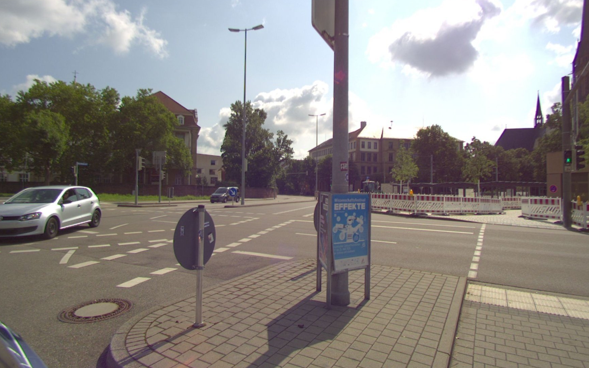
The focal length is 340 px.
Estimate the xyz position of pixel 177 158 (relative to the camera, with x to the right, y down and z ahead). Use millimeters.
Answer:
(-21555, -4552, 61407)

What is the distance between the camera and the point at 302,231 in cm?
1097

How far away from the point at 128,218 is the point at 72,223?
15.8 ft

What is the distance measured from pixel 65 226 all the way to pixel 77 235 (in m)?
0.40

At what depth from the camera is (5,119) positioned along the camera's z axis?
176ft

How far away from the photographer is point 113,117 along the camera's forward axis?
54.9 metres

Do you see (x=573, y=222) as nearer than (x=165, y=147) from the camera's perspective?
Yes

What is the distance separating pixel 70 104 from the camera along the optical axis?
59253mm

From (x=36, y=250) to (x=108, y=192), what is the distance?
189 feet

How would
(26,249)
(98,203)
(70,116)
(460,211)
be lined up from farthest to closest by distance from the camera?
(70,116) → (460,211) → (98,203) → (26,249)

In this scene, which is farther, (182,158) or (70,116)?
(182,158)

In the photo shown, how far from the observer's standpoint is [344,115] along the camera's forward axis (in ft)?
12.7

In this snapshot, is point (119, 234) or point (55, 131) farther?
point (55, 131)

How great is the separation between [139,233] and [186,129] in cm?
6873

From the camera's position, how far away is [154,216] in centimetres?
1593

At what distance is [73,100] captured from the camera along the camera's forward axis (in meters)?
52.6

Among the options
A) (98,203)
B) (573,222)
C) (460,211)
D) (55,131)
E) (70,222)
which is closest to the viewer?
(70,222)

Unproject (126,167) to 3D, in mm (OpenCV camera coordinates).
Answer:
(-32719, -3174, 64727)

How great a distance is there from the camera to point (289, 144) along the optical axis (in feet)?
259

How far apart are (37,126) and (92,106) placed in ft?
55.9

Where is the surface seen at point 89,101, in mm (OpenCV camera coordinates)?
(-33896, -13296, 54348)

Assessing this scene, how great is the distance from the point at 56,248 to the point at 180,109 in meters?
74.5

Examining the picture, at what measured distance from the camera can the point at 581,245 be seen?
29.3 feet
